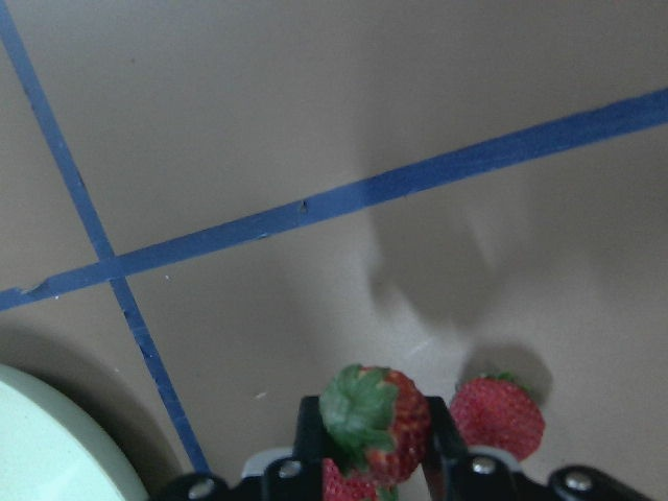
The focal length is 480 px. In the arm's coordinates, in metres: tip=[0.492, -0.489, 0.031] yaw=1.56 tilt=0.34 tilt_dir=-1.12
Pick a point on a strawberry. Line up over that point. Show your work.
Strawberry: pixel (495, 412)
Going straight down, the gripper lands at: (372, 426)
Offset right in the picture ≈ 0.038 m
Offset up in the picture ≈ 0.002 m
Picture right, in the arm's axes = (cos(yaw), sin(yaw)) = (cos(1.56), sin(1.56)) = (0.011, 1.000)
Picture up, in the arm's axes = (-sin(yaw), cos(yaw)) = (-1.000, 0.011)
Move = offset right × picture right + offset up × picture up = 0.038 × (0.011, 1.000) + 0.002 × (-1.000, 0.011) = (-0.002, 0.038) m
Goal = tip + move = (0.492, -0.489) + (-0.002, 0.038) = (0.490, -0.451) m
Length of the move = √((-0.002)² + 0.038²) = 0.038 m
Lined up already (within 0.02 m)? 0.038 ≥ 0.02, so no
